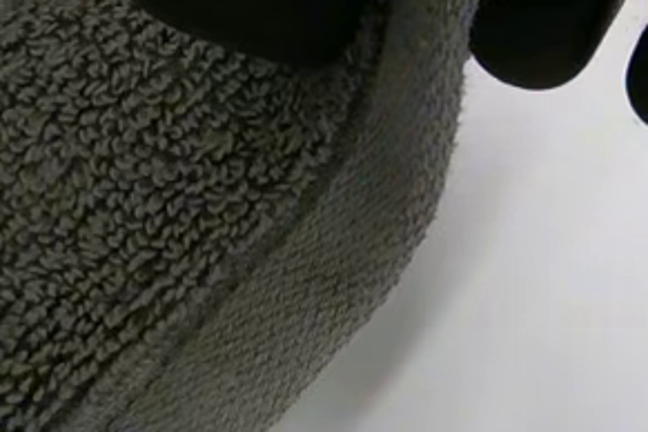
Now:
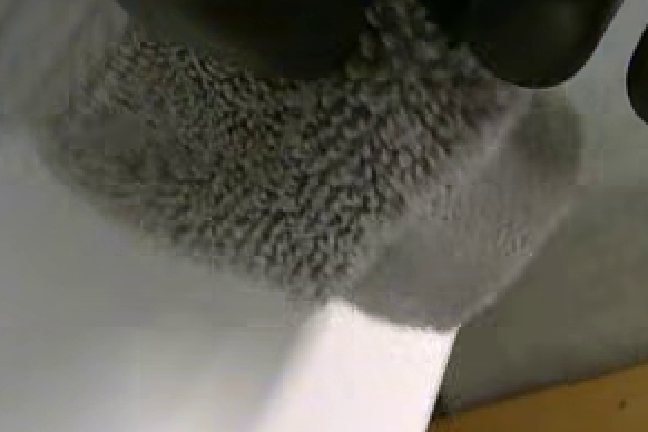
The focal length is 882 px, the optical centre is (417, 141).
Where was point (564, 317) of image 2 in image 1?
out of view
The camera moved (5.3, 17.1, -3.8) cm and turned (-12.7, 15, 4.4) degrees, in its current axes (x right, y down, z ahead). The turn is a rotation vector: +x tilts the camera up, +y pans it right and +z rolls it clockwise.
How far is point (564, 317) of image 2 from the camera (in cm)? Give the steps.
Same point in image 1: out of view, so can't triangulate
Depth by eye ≈ 104.8 cm
